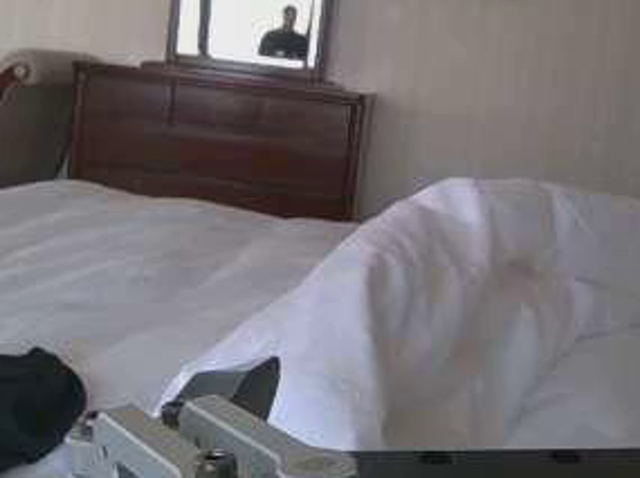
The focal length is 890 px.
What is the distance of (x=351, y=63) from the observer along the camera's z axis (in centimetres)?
387.3

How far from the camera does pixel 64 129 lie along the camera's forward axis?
377.5 cm

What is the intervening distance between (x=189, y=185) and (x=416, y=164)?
39.44 inches

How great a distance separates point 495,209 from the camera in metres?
0.749

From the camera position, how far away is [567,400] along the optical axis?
0.748 metres

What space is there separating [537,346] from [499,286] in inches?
2.39

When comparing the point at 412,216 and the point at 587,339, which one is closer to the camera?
the point at 412,216

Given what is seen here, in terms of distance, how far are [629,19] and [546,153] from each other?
27.18 inches

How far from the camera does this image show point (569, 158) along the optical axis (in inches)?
150.06

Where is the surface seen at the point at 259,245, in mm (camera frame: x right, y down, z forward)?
(-106, 10, 1634)

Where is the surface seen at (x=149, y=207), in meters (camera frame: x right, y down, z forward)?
(-0.342, -0.067, 1.867)

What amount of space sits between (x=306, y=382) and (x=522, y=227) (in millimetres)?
433

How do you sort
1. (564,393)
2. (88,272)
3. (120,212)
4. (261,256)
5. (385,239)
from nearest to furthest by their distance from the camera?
(385,239)
(564,393)
(88,272)
(261,256)
(120,212)

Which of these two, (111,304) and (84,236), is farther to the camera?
(84,236)

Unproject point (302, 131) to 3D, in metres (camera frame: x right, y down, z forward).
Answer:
(-0.065, -0.422, 3.472)

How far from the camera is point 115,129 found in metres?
3.577

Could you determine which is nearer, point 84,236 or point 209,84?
point 84,236

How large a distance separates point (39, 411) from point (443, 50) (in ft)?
10.503

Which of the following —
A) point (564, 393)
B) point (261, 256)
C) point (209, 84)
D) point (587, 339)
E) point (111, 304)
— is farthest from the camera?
point (209, 84)

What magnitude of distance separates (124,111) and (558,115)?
1.814m

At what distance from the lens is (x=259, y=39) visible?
3.873 meters

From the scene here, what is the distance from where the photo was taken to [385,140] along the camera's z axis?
3.911 metres

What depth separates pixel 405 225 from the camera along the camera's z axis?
2.075ft
